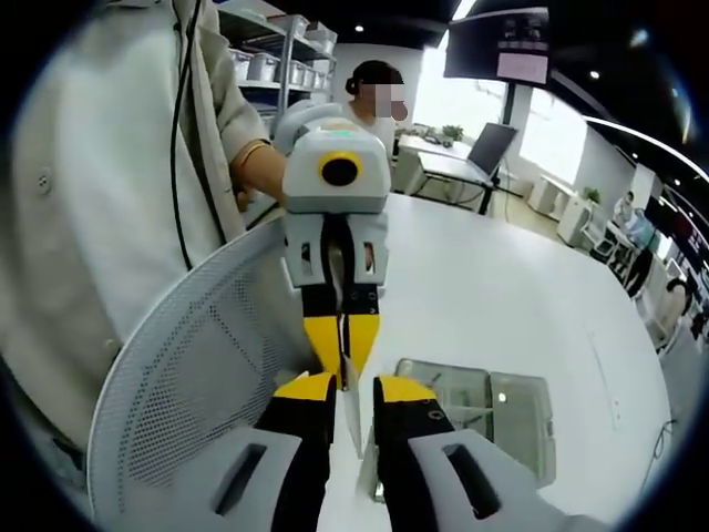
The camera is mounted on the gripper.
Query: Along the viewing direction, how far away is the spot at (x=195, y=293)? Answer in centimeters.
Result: It's roughly 17.2 centimeters from the lens.
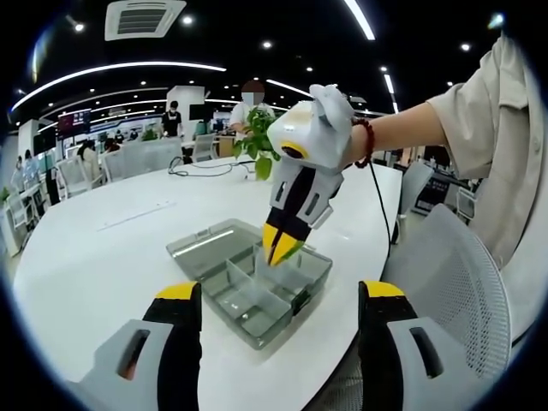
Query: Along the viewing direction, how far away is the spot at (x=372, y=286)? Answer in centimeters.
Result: It's roughly 9.4 centimeters from the lens.
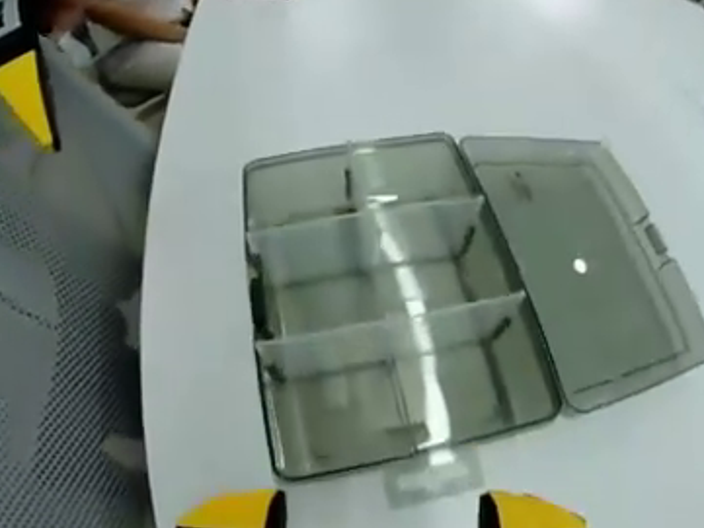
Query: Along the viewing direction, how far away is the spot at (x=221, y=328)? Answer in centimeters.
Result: It's roughly 21.4 centimeters from the lens.
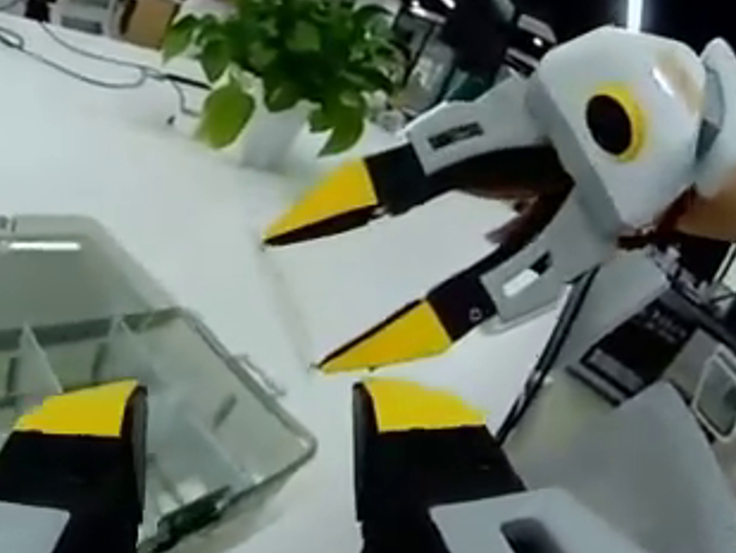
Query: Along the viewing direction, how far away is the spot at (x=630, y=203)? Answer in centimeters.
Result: It's roughly 17.3 centimeters from the lens.
